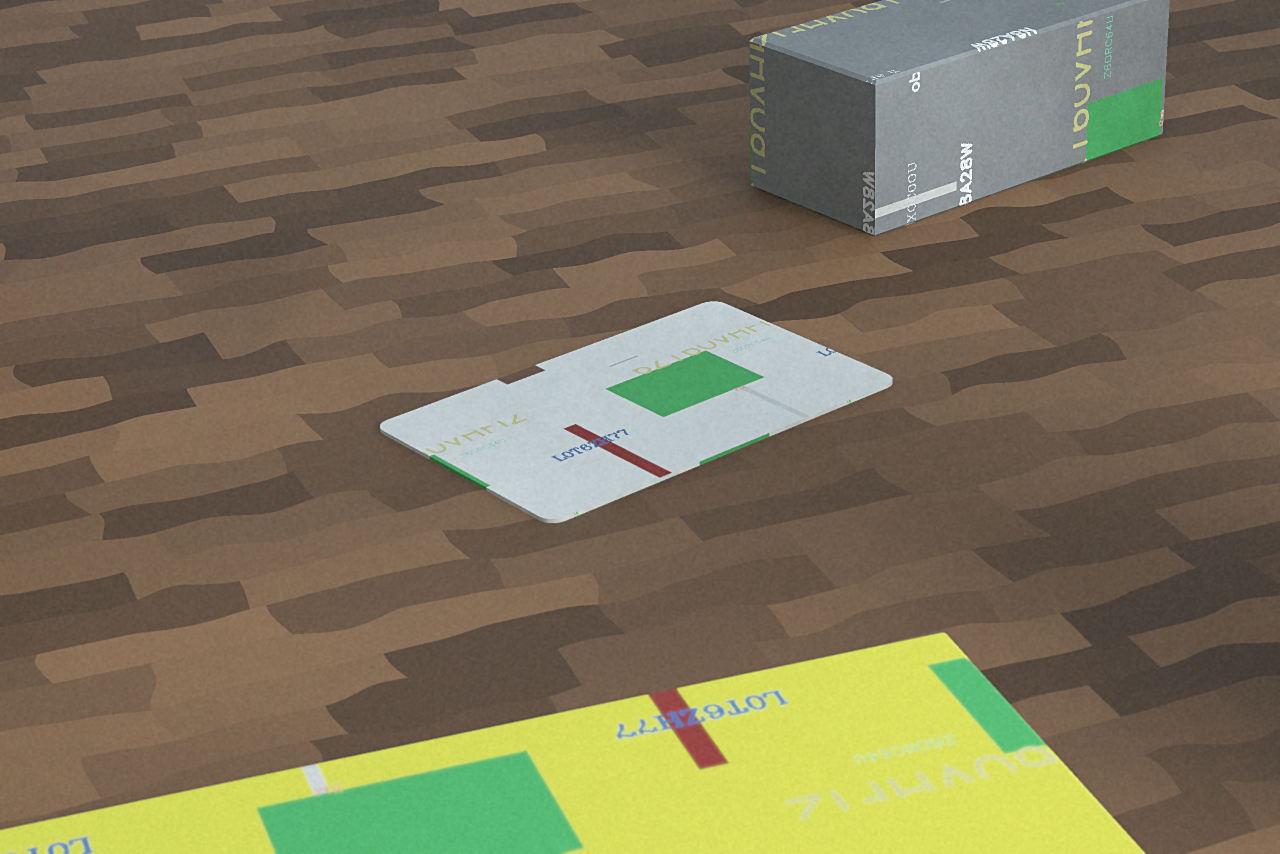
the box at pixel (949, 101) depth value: 62 cm
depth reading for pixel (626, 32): 75 cm
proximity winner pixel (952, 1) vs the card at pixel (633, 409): the card at pixel (633, 409)
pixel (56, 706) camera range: 45 cm
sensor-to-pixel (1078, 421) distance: 54 cm
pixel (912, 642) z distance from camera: 35 cm
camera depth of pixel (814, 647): 46 cm
